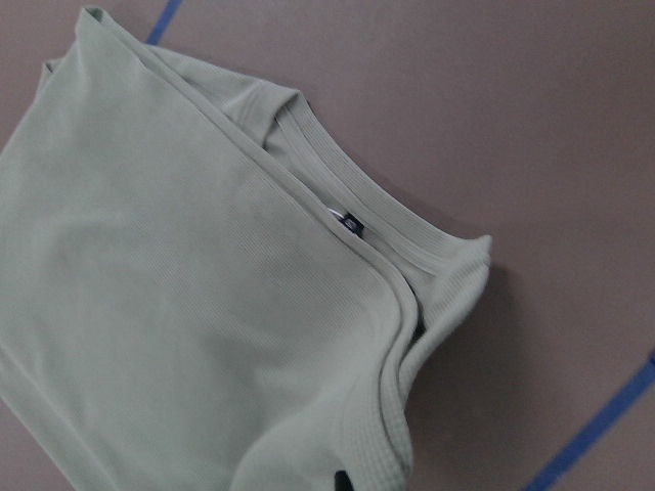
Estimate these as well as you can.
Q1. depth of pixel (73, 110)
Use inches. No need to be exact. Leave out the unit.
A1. 15

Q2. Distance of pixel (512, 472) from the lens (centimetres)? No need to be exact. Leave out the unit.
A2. 29

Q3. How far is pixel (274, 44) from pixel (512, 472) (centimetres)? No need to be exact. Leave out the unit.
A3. 32

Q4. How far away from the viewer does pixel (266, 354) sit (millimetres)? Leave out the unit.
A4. 324

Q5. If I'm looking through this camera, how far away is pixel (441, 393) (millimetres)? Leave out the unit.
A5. 299

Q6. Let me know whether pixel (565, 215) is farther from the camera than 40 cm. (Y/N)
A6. N.

